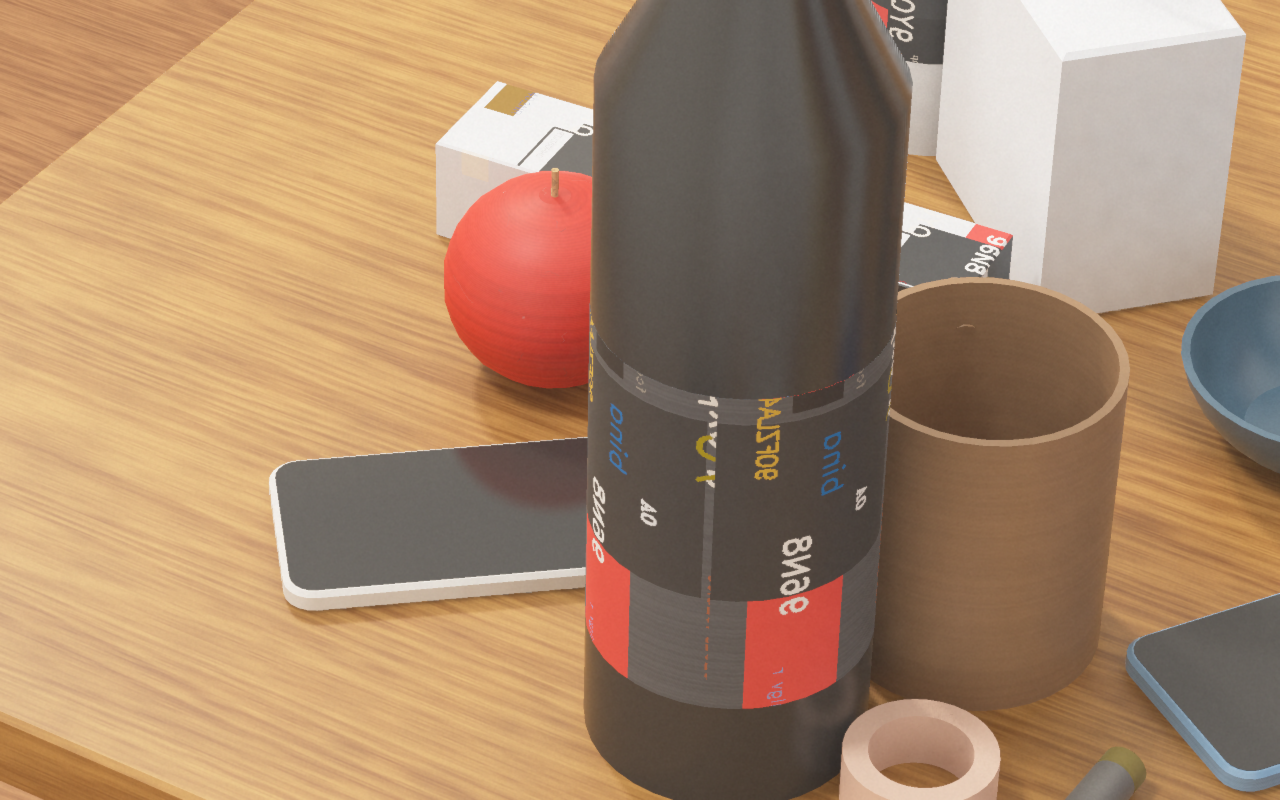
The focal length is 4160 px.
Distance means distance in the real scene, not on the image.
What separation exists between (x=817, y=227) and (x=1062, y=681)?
232 millimetres

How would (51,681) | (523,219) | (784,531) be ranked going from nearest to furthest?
(784,531), (51,681), (523,219)

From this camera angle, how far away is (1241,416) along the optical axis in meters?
1.404

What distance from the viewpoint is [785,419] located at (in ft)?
3.821

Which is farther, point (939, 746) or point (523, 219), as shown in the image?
point (523, 219)

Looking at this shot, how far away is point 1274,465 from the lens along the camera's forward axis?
4.474ft

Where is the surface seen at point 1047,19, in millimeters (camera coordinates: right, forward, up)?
(137, 1400, 128)

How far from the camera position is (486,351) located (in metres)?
1.391

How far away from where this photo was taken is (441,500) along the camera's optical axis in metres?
1.354

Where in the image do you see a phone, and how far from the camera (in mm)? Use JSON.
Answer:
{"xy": [431, 524], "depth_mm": 1344}

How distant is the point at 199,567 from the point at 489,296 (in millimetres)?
133

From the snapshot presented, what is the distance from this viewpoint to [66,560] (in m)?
1.339

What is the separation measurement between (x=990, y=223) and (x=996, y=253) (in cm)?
6.6

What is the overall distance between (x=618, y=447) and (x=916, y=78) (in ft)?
1.193

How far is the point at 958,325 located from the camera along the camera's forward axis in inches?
51.24

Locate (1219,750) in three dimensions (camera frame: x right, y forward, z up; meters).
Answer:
(0.176, 1.266, -0.107)

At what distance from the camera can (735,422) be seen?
1.164m
